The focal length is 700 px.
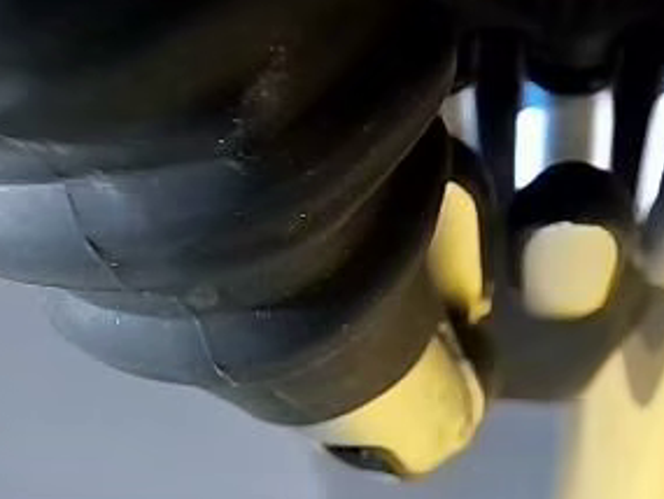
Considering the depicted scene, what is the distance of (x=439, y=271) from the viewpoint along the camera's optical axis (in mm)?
101

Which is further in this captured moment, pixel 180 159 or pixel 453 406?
pixel 453 406

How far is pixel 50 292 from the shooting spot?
75mm

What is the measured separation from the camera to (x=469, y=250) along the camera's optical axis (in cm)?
10.3

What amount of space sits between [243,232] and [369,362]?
29 millimetres

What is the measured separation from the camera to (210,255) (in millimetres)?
64

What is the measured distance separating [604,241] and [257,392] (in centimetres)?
6.1

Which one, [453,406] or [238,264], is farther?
[453,406]

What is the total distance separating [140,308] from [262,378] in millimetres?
14

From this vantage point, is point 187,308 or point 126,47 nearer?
point 126,47

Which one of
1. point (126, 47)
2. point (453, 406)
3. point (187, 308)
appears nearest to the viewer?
point (126, 47)

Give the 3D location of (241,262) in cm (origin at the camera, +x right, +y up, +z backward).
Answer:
(-0.8, -0.1, -6.5)

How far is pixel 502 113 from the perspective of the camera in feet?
0.342

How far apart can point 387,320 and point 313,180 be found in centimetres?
2.4

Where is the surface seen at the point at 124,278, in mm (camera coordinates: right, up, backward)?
(-18, -3, -65)

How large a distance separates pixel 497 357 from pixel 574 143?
44 mm

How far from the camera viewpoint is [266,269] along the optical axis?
0.220 feet

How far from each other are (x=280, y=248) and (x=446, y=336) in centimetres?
4.5

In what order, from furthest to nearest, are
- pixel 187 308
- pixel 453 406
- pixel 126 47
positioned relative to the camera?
pixel 453 406
pixel 187 308
pixel 126 47

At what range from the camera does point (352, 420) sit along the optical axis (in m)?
0.094

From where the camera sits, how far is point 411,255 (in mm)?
73

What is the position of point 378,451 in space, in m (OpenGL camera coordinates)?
(0.007, -0.031, -0.106)

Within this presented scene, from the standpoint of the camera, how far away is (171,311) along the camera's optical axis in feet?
0.240
